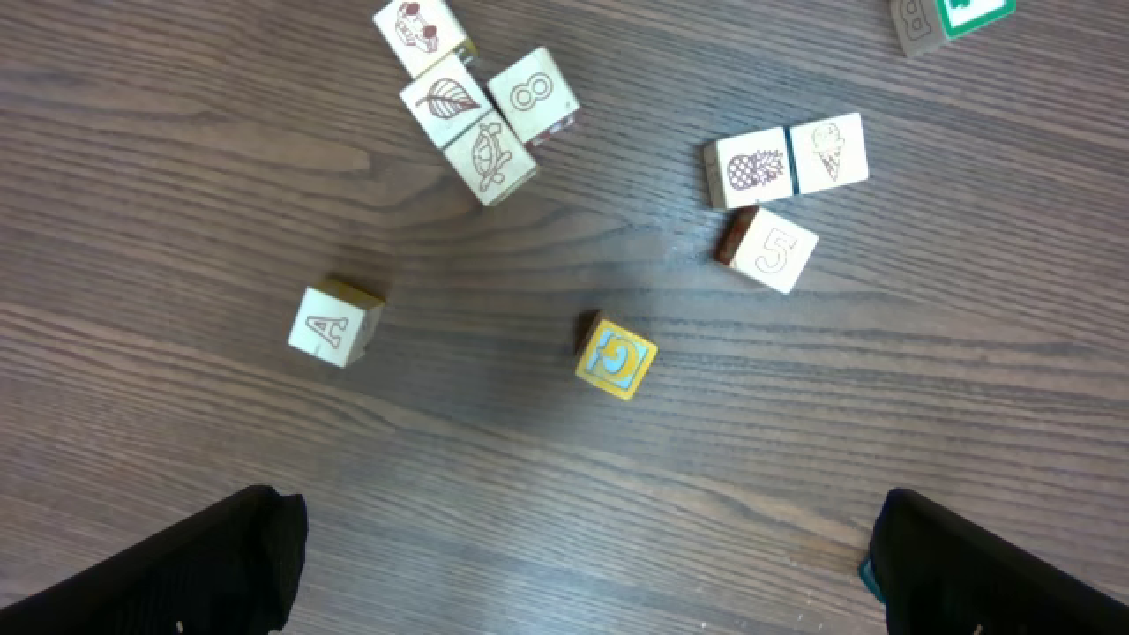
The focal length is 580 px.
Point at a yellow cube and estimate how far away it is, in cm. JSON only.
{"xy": [618, 355], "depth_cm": 26.5}
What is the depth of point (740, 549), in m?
0.313
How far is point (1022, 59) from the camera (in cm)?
26.6
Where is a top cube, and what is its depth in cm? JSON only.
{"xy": [433, 34], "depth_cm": 24.3}
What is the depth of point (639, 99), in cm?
27.4
